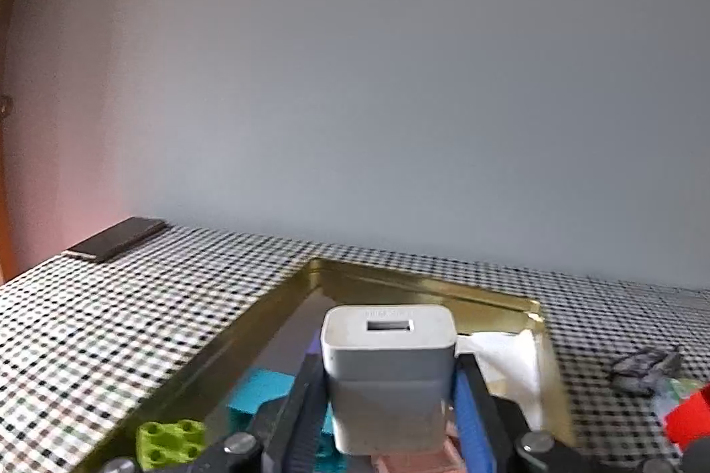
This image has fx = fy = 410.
**Question:** Width across the white box, please. Report lengths in inches.
**Answer:** 1.4

**Question:** How far are the dark phone at (x=130, y=231) and the white box at (x=387, y=358) from each other, in inches?
**Answer:** 20.4

**Question:** Estimate how far from the lens the white box is. Report lengths in inches.
**Answer:** 4.2

**Question:** Can you tell how far the dark phone is from the camera, in inches?
**Answer:** 18.9

